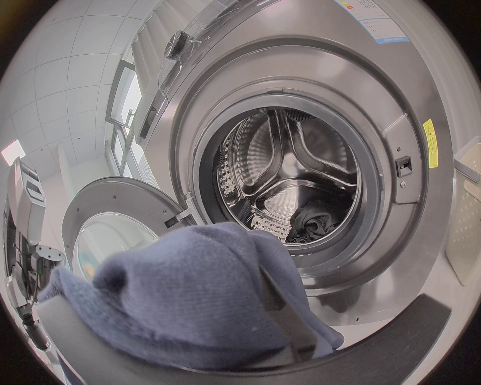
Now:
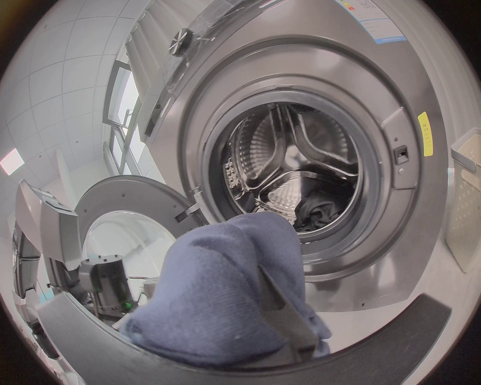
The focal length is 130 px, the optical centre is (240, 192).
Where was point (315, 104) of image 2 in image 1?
[309, 109]
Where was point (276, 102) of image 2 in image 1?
[267, 106]
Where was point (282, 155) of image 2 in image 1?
[280, 162]
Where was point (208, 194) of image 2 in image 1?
[198, 200]
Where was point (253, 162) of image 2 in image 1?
[250, 168]
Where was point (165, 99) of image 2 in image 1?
[159, 102]
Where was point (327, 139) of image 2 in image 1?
[326, 147]
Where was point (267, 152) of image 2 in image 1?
[265, 159]
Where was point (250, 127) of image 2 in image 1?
[249, 133]
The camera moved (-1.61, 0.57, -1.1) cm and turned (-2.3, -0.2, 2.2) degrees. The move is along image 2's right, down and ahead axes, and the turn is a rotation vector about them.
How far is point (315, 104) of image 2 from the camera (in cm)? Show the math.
In image 1: (309, 109)
Lens distortion: too large to triangulate
Depth: about 12.4 cm
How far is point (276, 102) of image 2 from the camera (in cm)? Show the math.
In image 1: (267, 106)
Lens distortion: too large to triangulate
Depth: about 14.5 cm
